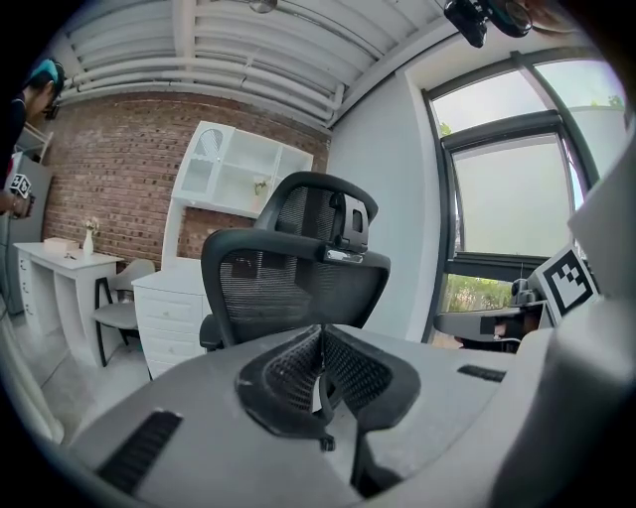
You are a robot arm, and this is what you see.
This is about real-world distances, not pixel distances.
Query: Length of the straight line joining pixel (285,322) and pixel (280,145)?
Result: Pixel (285,322) and pixel (280,145) sit about 1.335 m from each other.
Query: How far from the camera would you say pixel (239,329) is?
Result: The depth of pixel (239,329) is 0.295 m.
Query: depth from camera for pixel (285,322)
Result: The depth of pixel (285,322) is 0.344 m.
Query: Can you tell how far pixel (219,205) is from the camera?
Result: The camera is separated from pixel (219,205) by 0.932 m.
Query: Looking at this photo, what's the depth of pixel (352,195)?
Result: Measured from the camera, pixel (352,195) is 0.316 m away.
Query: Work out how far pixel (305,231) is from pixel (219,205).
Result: Pixel (219,205) lies at a distance from pixel (305,231) of about 0.953 m.
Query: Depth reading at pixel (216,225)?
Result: As far as I can tell, pixel (216,225) is 1.155 m from the camera.
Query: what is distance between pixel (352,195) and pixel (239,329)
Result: The straight-line distance between pixel (352,195) and pixel (239,329) is 0.394 m.
